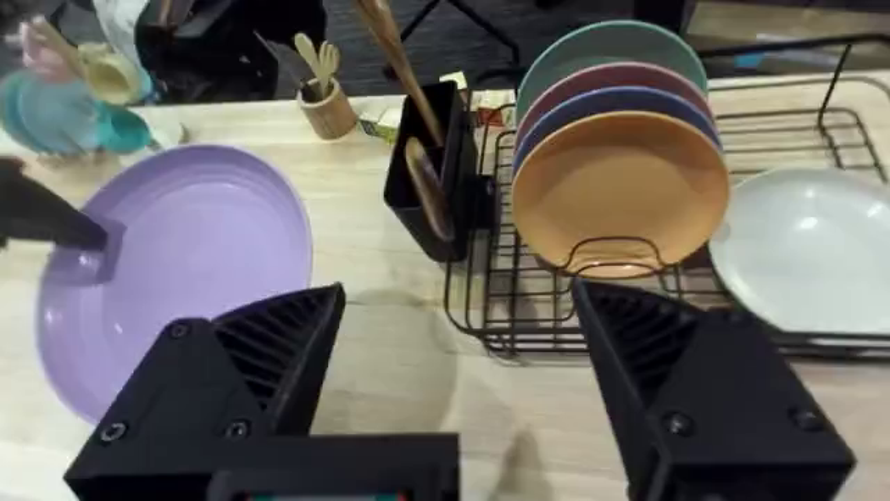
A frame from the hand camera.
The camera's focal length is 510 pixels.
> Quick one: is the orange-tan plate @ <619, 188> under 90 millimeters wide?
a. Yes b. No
b.
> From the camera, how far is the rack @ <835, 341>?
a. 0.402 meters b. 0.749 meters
a.
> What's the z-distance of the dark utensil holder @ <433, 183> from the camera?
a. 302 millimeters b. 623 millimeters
a.
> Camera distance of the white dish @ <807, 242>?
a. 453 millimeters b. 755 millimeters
a.
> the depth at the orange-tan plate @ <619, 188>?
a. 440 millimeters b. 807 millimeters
a.
